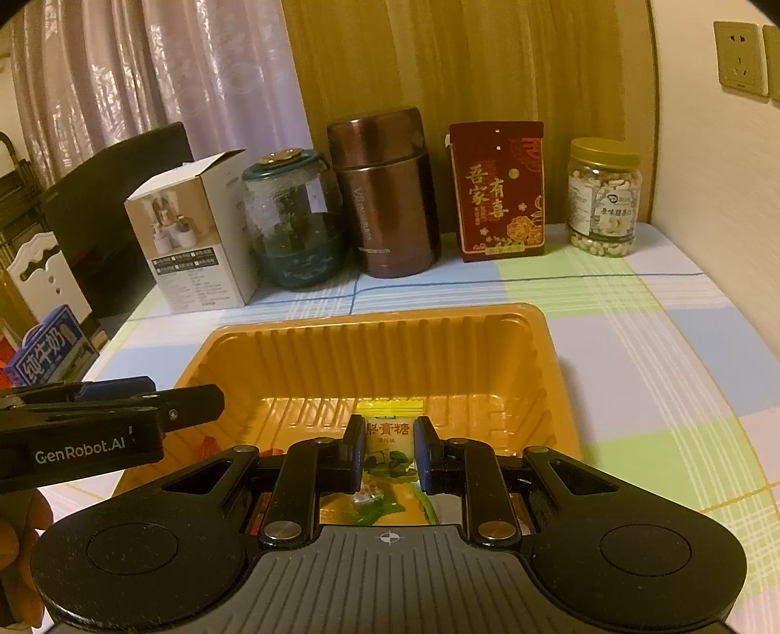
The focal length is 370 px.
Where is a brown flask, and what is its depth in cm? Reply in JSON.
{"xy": [385, 195], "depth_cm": 38.2}
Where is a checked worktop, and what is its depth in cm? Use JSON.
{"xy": [658, 351], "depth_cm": 26.8}
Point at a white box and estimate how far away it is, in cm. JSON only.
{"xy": [195, 234], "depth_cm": 37.9}
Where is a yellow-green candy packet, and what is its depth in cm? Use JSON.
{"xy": [389, 449], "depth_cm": 13.0}
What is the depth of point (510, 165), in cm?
35.3
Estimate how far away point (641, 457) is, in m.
0.20
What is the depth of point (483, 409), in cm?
26.4
